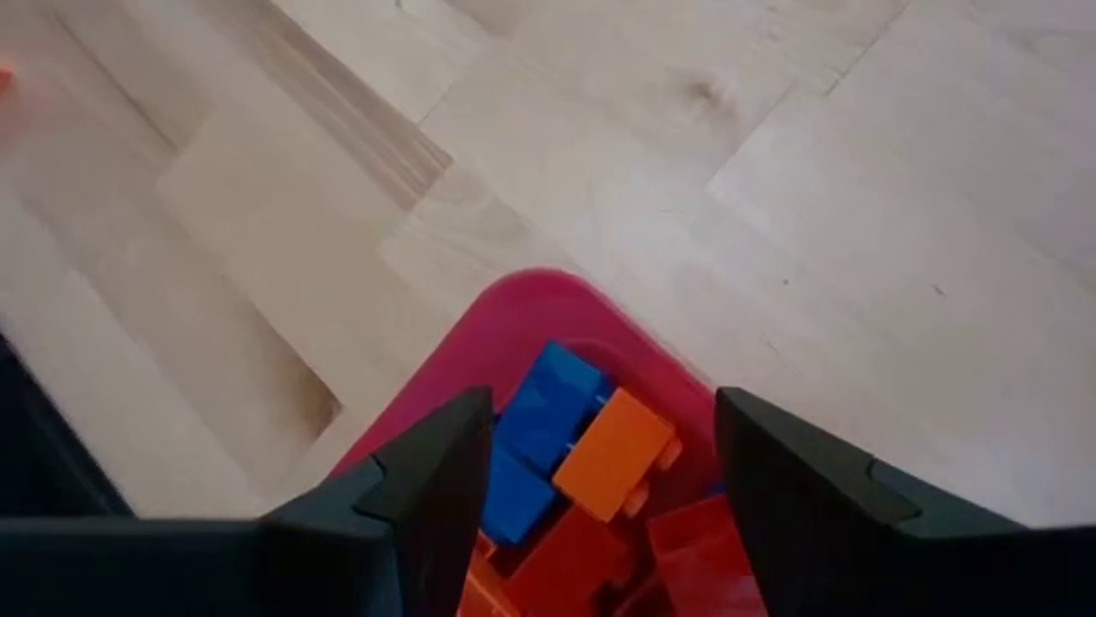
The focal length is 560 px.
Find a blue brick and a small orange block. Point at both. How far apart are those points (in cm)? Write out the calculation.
Blue brick: at (560, 395), depth ≈ 14.8 cm
Small orange block: at (625, 443), depth ≈ 14.2 cm
Offset in the image plane ≈ 2.0 cm
Depth offset = 14.8 - 14.2 = 0.6 cm
Straight-line distance = √(offset in the image plane² + depth offset²) = √(2.0² + 0.6²) = 2.1 cm
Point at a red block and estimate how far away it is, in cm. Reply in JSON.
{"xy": [579, 559], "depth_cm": 14.7}
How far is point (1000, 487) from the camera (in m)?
0.154
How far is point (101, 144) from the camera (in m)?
0.241
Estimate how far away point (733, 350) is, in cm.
17.5
